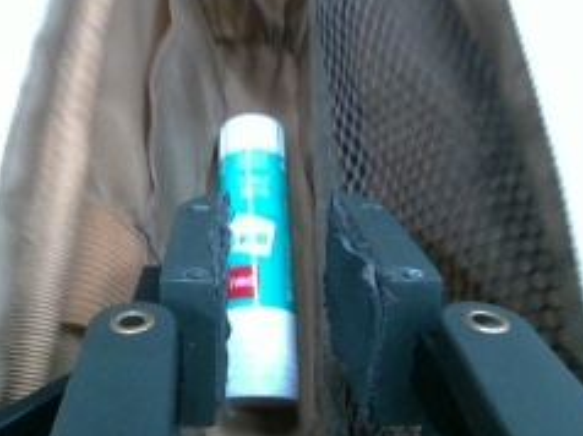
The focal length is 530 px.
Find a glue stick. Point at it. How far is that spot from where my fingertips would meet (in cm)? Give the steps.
Where the fingertips would meet: at (275, 246), depth ≈ 11.2 cm
Glue stick: at (263, 312), depth ≈ 15.8 cm
Forward = object depth − fingertip depth = 15.8 − 11.2 = 4.6 cm
Right of the fingertips ≈ 0.0 cm
Down from the fingertips ≈ 2.3 cm
Distance = √(forward² + right² + down²) = √(4.6² + 0.0² + 2.3²) = 5.1 cm
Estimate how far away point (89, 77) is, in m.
0.109
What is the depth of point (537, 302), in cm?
9.2
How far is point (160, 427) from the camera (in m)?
0.053
